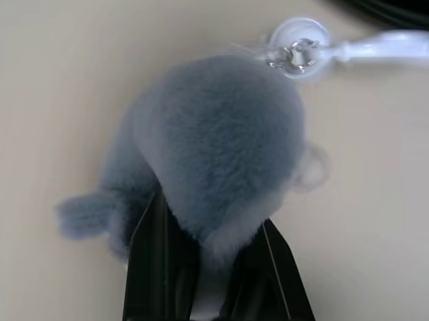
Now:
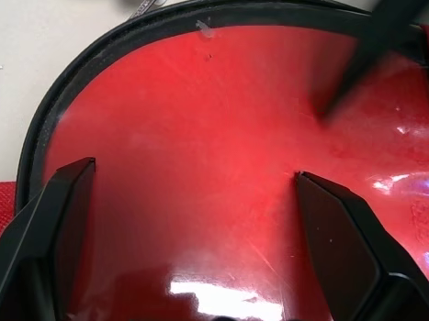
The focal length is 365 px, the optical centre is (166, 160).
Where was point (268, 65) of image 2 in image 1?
out of view
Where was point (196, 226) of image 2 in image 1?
out of view
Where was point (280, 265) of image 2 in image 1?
out of view
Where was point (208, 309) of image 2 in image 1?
out of view
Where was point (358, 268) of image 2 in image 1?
on the gripper
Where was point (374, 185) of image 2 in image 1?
out of view
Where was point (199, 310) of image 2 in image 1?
out of view
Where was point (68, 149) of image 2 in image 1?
out of view
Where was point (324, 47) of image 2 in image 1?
out of view
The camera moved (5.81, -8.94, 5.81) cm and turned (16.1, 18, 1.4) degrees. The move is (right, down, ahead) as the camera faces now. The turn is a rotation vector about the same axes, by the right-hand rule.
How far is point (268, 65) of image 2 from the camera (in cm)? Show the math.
Same point in image 1: out of view, so can't triangulate
Depth by eye ≈ 14.3 cm
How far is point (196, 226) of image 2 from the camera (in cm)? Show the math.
Same point in image 1: out of view, so can't triangulate
Depth by eye ≈ 12.3 cm
